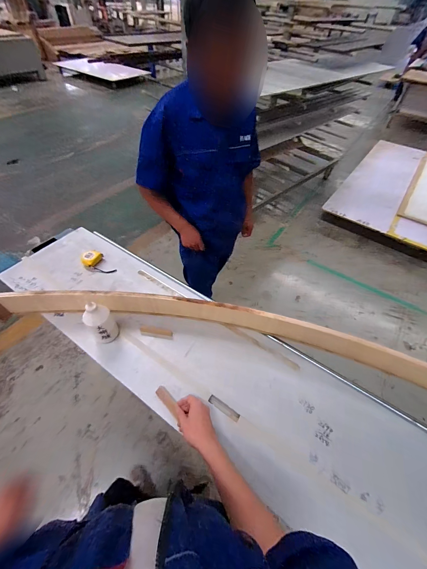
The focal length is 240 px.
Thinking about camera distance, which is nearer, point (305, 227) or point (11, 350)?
point (11, 350)

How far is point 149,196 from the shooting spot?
970 mm

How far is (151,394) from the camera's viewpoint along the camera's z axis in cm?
64.6

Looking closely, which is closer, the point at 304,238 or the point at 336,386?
the point at 336,386

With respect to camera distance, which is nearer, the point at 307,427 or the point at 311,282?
the point at 307,427

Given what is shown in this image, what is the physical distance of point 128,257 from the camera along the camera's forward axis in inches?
38.34

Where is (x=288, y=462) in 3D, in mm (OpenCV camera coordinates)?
(176, 421, 569)

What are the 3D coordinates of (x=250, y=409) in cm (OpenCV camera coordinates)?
(10.0, 33.6, 64.7)

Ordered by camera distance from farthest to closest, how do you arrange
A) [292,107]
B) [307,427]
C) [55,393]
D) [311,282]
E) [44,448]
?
[292,107] > [311,282] > [55,393] > [44,448] > [307,427]

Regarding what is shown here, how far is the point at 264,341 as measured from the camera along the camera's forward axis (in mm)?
773

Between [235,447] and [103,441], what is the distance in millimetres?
1070

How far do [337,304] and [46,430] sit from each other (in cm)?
214.5

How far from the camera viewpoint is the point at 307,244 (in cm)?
235.1

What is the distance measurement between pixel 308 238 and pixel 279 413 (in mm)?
2063

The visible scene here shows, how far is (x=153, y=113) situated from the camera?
0.817 meters

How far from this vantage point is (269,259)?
208.5 cm

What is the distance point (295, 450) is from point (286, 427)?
5.1 cm

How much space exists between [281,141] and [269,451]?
2753mm

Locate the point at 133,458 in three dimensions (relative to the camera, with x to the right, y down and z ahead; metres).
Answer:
(-0.419, 0.915, 1.262)

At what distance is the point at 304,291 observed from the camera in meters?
2.053

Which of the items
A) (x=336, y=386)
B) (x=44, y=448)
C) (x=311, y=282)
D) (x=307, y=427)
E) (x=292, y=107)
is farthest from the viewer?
(x=292, y=107)

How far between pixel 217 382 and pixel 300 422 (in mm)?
236

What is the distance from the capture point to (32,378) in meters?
1.486
